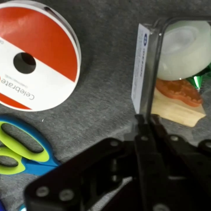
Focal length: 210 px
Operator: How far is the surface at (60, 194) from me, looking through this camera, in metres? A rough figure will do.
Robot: roughly 0.08 m
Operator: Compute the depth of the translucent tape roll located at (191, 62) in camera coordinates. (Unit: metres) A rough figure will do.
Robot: roughly 0.17 m
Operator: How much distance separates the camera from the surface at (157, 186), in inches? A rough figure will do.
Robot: roughly 3 in
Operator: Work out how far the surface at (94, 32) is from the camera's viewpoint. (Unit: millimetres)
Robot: roughly 210 mm
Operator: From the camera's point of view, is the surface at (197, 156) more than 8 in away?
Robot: nope
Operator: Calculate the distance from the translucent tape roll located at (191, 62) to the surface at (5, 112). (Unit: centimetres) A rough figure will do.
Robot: roughly 20 cm
